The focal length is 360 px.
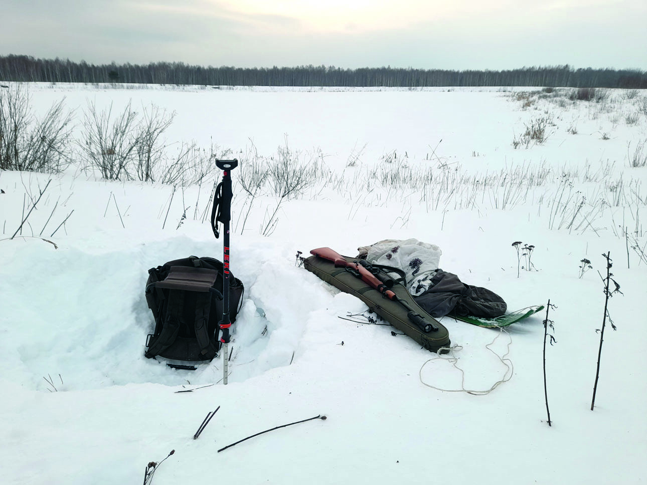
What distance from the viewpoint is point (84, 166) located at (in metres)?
7.09

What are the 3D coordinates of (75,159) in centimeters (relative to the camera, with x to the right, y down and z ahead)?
(-472, -158, 691)

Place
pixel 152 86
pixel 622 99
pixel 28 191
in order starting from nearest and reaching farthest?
pixel 28 191, pixel 622 99, pixel 152 86

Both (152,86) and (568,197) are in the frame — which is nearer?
(568,197)

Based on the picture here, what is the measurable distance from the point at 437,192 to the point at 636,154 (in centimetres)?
600

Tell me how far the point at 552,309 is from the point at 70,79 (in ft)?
143

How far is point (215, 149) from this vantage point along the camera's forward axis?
10.1 meters

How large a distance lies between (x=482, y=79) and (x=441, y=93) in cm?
2314

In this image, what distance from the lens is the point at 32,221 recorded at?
11.5 feet

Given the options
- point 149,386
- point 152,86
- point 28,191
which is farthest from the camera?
point 152,86

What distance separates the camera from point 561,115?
15312mm

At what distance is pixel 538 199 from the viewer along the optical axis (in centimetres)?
636

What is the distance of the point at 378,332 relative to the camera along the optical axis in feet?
8.18

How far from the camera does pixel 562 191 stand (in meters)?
6.46

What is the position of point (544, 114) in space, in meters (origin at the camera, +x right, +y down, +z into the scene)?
(9.51, -5.48, 15.58)

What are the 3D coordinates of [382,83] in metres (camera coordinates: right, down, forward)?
(7.18, -19.33, 44.16)

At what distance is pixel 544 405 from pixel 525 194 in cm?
576

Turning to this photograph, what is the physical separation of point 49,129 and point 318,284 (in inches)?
229

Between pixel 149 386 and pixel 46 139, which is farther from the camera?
pixel 46 139

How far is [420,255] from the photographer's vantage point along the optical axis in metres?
3.23

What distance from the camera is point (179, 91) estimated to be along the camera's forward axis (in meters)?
23.9

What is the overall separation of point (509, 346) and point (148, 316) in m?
2.78
